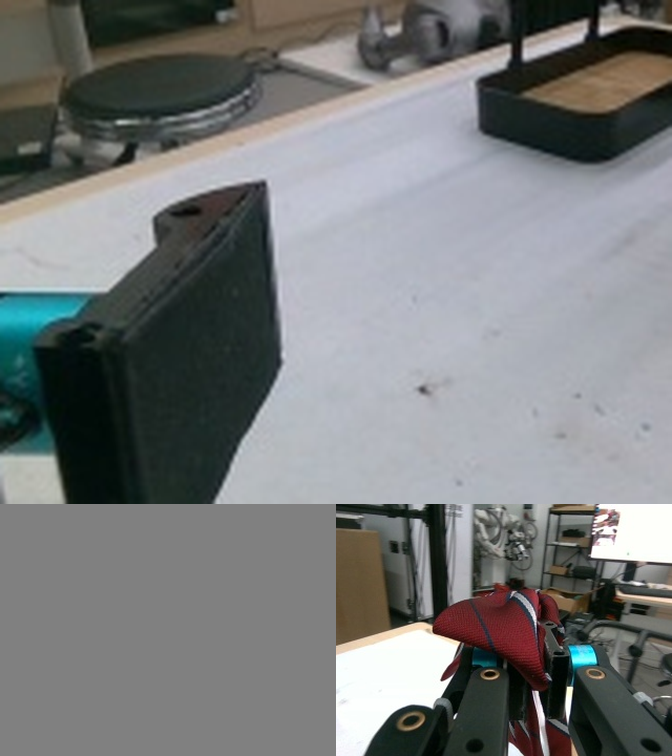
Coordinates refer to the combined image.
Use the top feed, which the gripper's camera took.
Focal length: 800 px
**I want the depth gap: how far behind point 582,363 is point 411,81? A rough figure will do.**
30 centimetres

**When you look at this picture and think about how far things are from the camera, which would you say is nearer, point 235,228 or point 60,49?**
point 235,228

**Which is farther away in this picture, point 374,184 or point 516,264?**
point 374,184

**How much distance lies between point 60,49 and point 516,264, point to point? A rough figure will do.**
184 centimetres

**What's the z-distance of point 644,126 from the camera? A rough figure will do.**
44 centimetres

**In the actual world, point 582,363 is how far from point 644,126? A rough figure will do.**
22 centimetres

